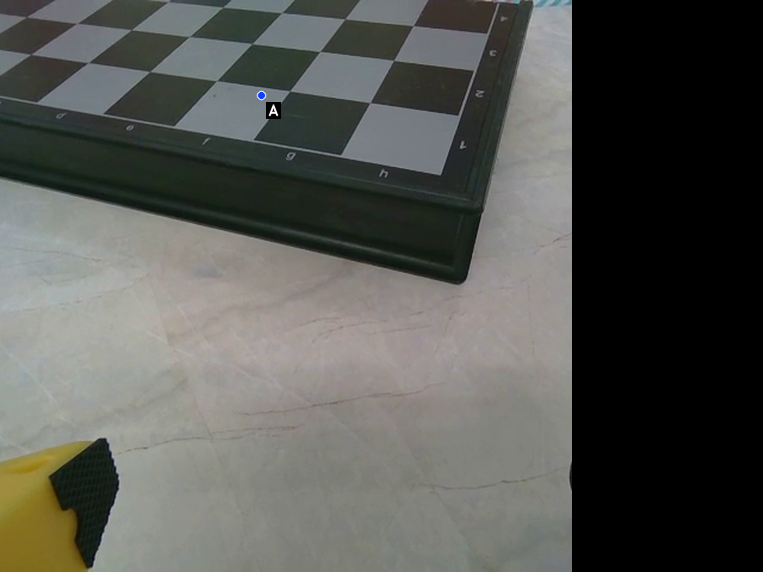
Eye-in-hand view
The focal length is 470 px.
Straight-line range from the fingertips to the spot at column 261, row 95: 183 millimetres.
